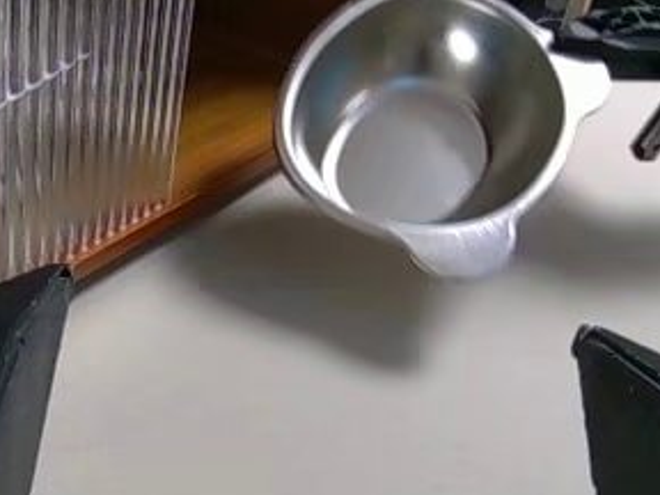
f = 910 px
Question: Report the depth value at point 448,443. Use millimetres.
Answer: roughly 319 millimetres

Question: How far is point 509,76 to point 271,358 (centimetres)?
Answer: roughly 16.4 centimetres

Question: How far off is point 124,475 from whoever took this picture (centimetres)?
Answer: roughly 27.9 centimetres

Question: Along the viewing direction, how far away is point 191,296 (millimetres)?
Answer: roughly 367 millimetres

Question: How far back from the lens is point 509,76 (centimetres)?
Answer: roughly 39.9 centimetres

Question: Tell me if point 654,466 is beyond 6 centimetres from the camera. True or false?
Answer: true

